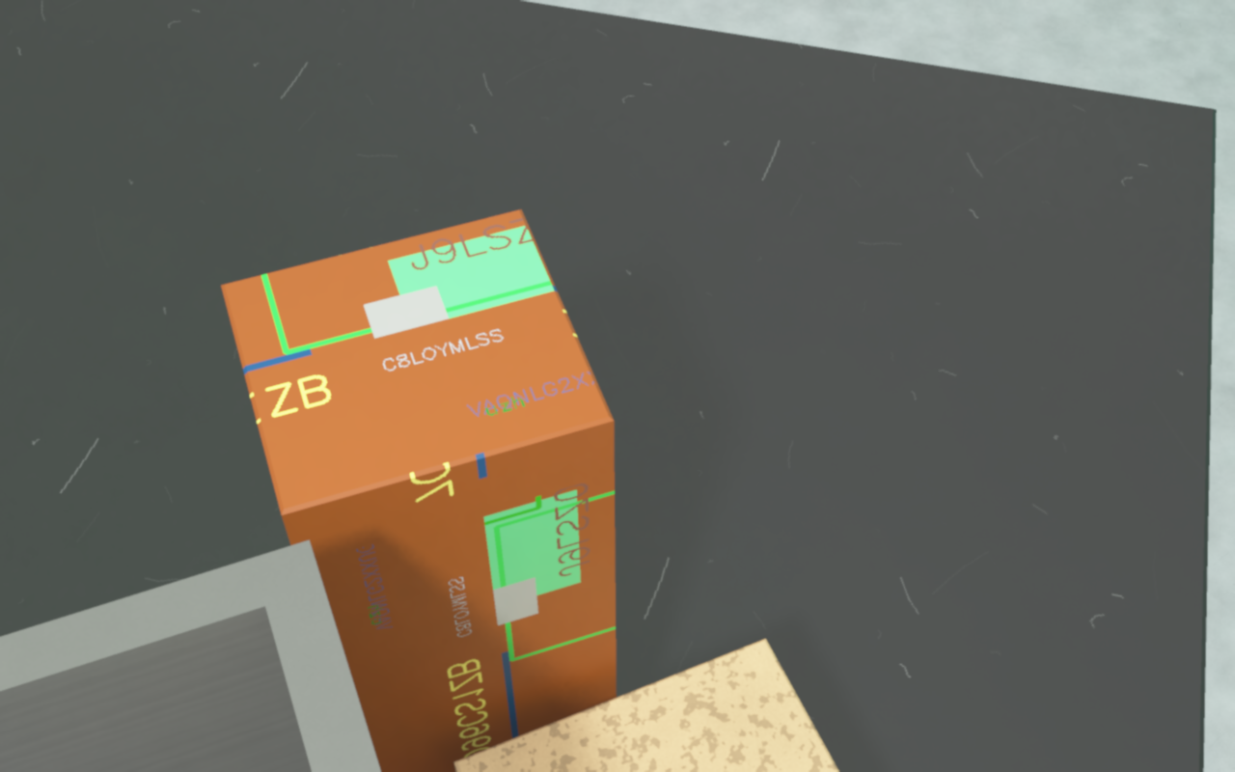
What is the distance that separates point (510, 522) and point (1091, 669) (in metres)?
0.256

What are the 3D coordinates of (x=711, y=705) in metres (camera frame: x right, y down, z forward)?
(0.025, 0.086, 0.421)

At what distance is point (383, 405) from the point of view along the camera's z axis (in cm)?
33.7

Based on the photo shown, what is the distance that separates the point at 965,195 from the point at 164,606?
0.453 m

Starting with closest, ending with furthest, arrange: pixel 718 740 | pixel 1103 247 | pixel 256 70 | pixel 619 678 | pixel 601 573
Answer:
pixel 601 573
pixel 718 740
pixel 619 678
pixel 1103 247
pixel 256 70

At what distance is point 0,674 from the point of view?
27.4cm

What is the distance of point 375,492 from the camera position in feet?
1.068

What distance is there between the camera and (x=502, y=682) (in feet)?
1.337

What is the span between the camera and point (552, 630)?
39.6 centimetres

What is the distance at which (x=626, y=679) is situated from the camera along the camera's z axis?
519 mm

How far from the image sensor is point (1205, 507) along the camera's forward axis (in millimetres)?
560

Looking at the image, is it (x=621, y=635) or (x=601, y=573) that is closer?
(x=601, y=573)

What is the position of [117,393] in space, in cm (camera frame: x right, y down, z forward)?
(-18.9, 0.3, 59.3)

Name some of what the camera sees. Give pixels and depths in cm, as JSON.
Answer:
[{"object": "box", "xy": [442, 481], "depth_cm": 33.1}]

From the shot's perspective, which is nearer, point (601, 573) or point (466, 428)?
point (466, 428)

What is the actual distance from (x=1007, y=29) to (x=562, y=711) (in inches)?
62.78

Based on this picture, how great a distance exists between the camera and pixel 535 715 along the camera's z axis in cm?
42.8
